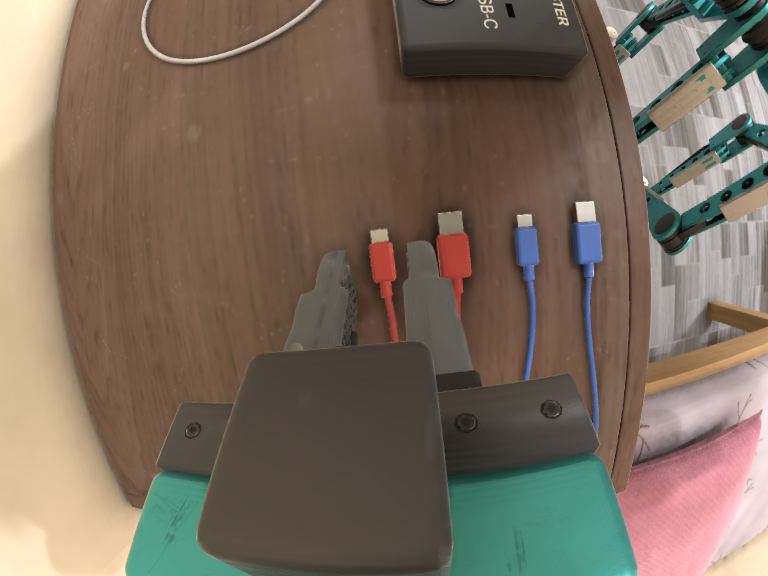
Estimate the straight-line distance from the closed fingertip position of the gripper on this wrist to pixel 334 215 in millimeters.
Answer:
46

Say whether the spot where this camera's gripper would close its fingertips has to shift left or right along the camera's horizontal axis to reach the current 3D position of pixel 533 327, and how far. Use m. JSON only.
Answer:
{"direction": "right", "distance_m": 0.081}

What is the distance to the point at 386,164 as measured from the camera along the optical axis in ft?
0.58

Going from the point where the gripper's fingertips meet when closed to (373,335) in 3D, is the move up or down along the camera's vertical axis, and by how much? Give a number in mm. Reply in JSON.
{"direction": "down", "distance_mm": 32}

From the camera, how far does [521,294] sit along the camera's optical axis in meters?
0.18

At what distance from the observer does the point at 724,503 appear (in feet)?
1.10

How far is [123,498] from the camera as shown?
227 mm

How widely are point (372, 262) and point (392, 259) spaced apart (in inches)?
0.40

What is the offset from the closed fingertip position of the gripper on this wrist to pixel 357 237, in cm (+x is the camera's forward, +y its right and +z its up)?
(2.5, -1.2, 1.9)

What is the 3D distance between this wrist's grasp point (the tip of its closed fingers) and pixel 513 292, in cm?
7.4

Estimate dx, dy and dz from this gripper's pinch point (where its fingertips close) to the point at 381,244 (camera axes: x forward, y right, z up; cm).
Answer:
(1.8, 0.0, 1.5)

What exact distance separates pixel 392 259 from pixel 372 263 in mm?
10

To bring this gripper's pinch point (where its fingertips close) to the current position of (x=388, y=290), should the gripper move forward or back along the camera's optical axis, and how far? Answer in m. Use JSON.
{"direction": "forward", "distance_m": 0.022}

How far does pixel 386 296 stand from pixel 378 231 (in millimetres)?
33

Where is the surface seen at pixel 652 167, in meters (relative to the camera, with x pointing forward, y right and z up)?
(0.883, 0.865, 0.388)

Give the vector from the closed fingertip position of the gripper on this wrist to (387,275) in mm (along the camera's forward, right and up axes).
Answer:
(20, 3, 0)

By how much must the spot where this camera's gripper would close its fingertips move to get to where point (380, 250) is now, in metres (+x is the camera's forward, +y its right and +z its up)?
(0.019, 0.000, 0.012)

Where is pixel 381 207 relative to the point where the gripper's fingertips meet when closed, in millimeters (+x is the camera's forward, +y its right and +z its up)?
(22, 0, 35)

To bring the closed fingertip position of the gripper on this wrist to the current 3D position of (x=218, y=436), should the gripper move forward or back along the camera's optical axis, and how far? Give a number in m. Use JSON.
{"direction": "back", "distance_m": 0.089}

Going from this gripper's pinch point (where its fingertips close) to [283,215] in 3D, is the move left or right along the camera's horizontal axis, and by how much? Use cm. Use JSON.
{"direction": "left", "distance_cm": 5.2}
